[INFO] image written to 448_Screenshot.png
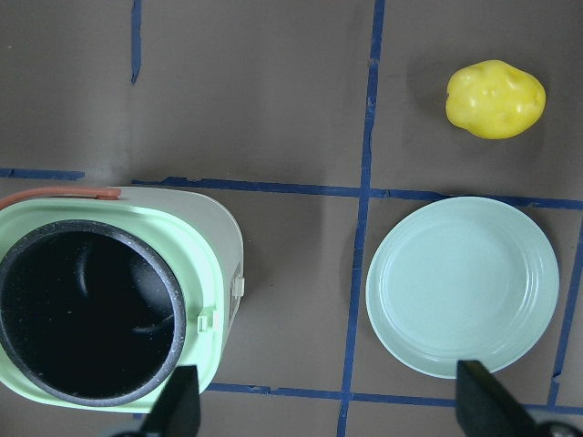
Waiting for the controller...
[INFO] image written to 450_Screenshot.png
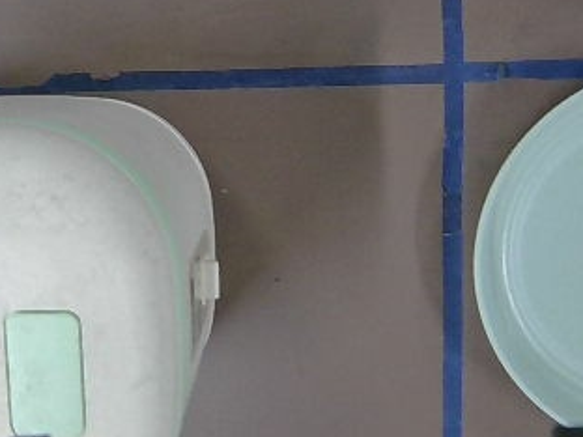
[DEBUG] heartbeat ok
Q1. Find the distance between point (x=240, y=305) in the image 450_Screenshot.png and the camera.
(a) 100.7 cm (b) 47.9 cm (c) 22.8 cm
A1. b

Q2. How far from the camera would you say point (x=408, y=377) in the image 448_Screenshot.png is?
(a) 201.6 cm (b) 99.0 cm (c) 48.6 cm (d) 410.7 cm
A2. c

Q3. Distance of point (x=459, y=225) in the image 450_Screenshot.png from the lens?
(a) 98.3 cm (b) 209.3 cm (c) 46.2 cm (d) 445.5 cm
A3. c

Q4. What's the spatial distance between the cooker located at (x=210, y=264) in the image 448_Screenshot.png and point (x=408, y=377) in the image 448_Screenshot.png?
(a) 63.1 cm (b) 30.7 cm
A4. b

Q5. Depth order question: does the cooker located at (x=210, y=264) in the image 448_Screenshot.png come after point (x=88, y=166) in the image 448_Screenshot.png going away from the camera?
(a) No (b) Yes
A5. a

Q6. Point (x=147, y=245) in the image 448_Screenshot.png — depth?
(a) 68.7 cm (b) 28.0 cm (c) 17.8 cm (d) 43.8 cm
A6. b

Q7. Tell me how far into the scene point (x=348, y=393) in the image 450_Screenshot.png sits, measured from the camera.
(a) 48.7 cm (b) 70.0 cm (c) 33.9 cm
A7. a

